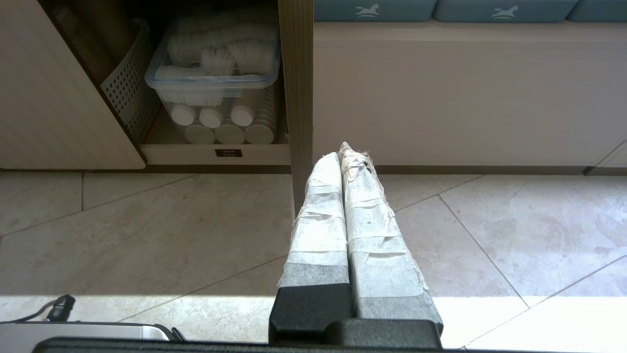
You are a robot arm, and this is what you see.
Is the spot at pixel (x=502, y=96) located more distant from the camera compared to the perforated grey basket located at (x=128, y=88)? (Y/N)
N
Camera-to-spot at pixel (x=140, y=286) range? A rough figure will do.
Roughly 28 inches from the viewpoint.
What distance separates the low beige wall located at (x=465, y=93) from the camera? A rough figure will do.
27 inches.
